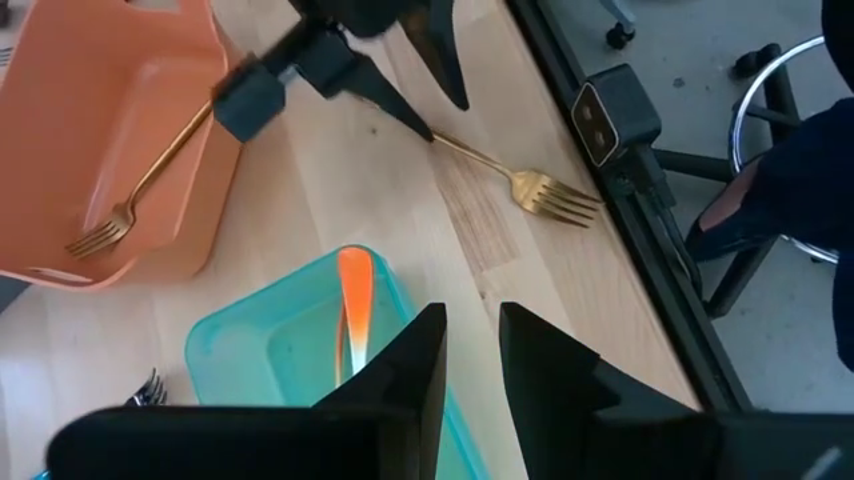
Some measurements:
How far is the teal bin located at (288, 354) laterally from where the fingertips are? Answer in m. Answer in a sentence. The lateral move that lines the hand up with the teal bin located at (288, 354) is 0.11 m to the left.
The orange-handled utensil located at (355, 307): how far in front of the fingers, along the direction the hand points? Answer in m. Answer in a sentence. Ignoring sideways offset, the orange-handled utensil located at (355, 307) is ahead of the fingertips along the tool axis by 0.12 m.
From the wrist cam's point of view, where is the orange bin located at (80, 92) relative to the gripper's aim, horizontally and vertically? Answer in m. Answer in a sentence. Before approaching the orange bin located at (80, 92), the arm must first move 0.28 m to the left and 0.05 m up.
Follow the gripper's pointing line: does it get within 0.05 m of the orange-handled utensil located at (355, 307)? Answer yes or no. No
Along the gripper's pointing direction, would the teal bin located at (288, 354) lie beyond a 0.3 m advance? Answer yes or no. No
camera image wise should i go up or down to be aiming at the teal bin located at (288, 354)
Answer in a sentence. Judging by the wrist camera, the tool tip reaches alignment with the teal bin located at (288, 354) by moving down.
What is the projected distance from the fingertips to the orange bin located at (80, 92) along the approach direction? Answer in m. Answer in a sentence. To be level with the orange bin located at (80, 92), the gripper must still advance 0.25 m.
